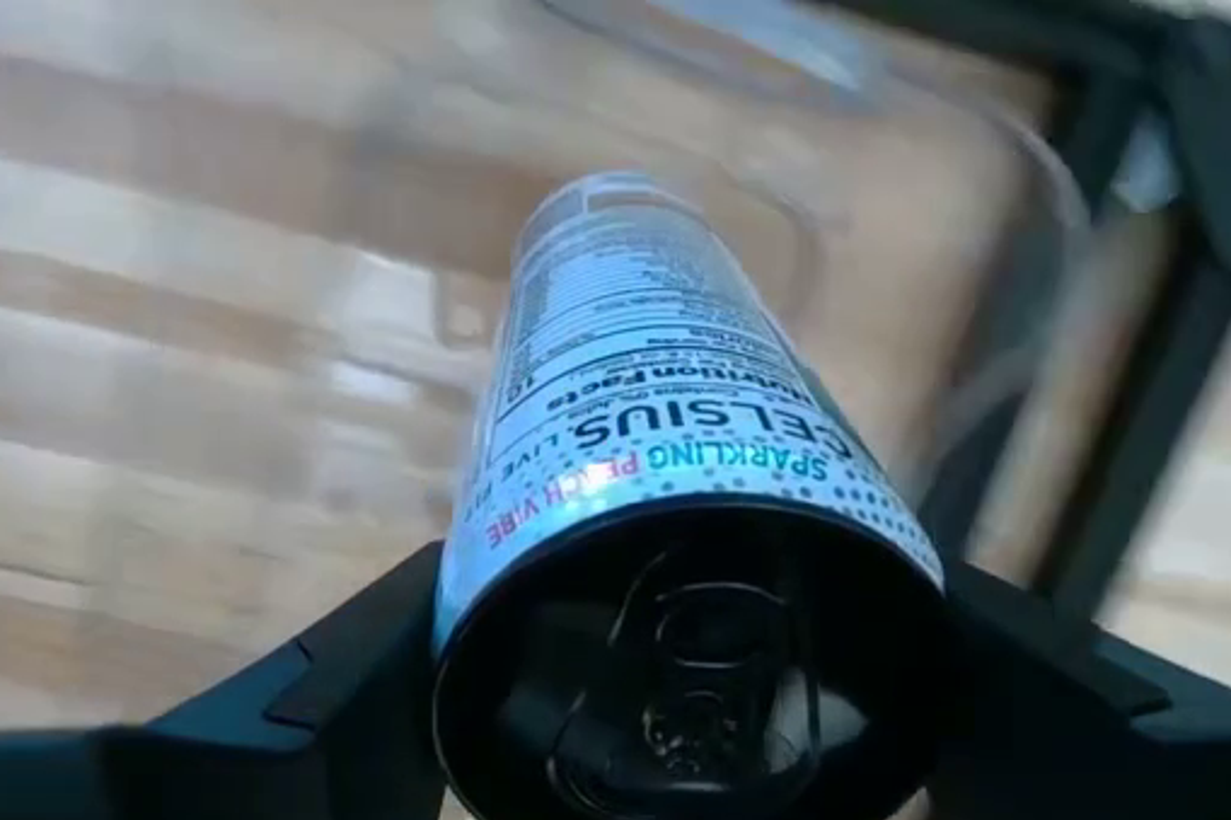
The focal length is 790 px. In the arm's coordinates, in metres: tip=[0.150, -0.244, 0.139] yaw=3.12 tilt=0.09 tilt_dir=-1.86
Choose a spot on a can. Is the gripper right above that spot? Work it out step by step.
Can: pixel (692, 625)
Spot straight below the gripper: (677, 567)
Error right in the picture ≈ -0.002 m
Error up in the picture ≈ 0.008 m (measured in the arm's xy plane; from this camera angle, the point appears below the landing spot)
Picture right, in the arm's axes = (cos(yaw), sin(yaw)) = (cos(3.12), sin(3.12)) = (-1.000, 0.022)
Picture up, in the arm's axes = (-sin(yaw), cos(yaw)) = (-0.022, -1.000)
Move = error right × picture right + error up × picture up = -0.002 × (-1.000, 0.022) + 0.008 × (-0.022, -1.000) = (0.002, -0.008) m
Goal = tip + move = (0.150, -0.244) + (0.002, -0.008) = (0.152, -0.252) m
Length of the move = √(0.002² + (-0.008)²) = 0.008 m
Lined up (within 0.02 m)? 0.008 < 0.02, so yes
